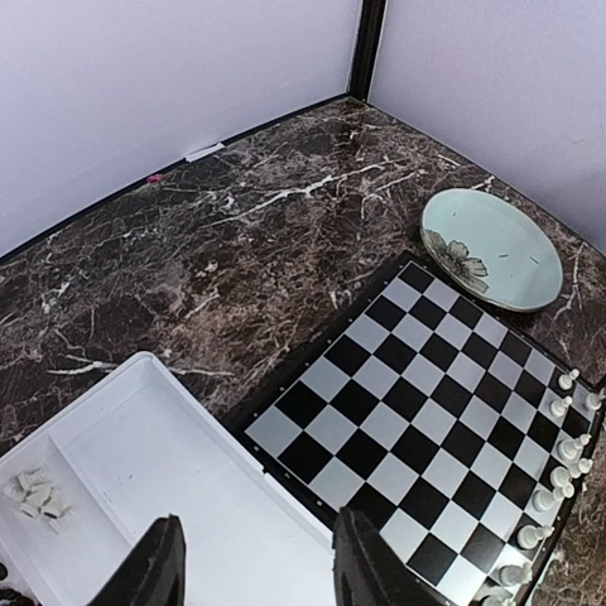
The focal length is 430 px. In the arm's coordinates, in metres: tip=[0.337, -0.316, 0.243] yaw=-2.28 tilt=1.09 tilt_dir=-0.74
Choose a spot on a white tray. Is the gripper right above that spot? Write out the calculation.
White tray: pixel (135, 453)
Going straight down, the gripper lands at: (243, 577)
Offset right in the image ≈ -0.086 m
Offset up in the image ≈ 0.095 m
Image right, in the arm's axes = (cos(yaw), sin(yaw)) = (cos(-2.28), sin(-2.28)) = (-0.651, -0.759)
Image up, in the arm's axes = (-sin(yaw), cos(yaw)) = (0.759, -0.651)
Move = offset right × image right + offset up × image up = -0.086 × (-0.651, -0.759) + 0.095 × (0.759, -0.651) = (0.128, 0.003) m
Target = tip + move = (0.337, -0.316) + (0.128, 0.003) = (0.465, -0.313) m
Length of the move = √(0.128² + 0.003²) = 0.128 m
Lined up (within 0.02 m)? 0.128 ≥ 0.02, so no
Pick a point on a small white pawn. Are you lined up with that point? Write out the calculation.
Small white pawn: pixel (567, 379)
Going straight down, the gripper lands at: (243, 577)
Offset right in the image ≈ 0.316 m
Offset up in the image ≈ 0.138 m
Image right, in the arm's axes = (cos(yaw), sin(yaw)) = (cos(-2.28), sin(-2.28)) = (-0.651, -0.759)
Image up, in the arm's axes = (-sin(yaw), cos(yaw)) = (0.759, -0.651)
Move = offset right × image right + offset up × image up = 0.316 × (-0.651, -0.759) + 0.138 × (0.759, -0.651) = (-0.101, -0.330) m
Target = tip + move = (0.337, -0.316) + (-0.101, -0.330) = (0.236, -0.646) m
Length of the move = √((-0.101)² + (-0.330)²) = 0.345 m
Lined up (within 0.02 m)? 0.345 ≥ 0.02, so no
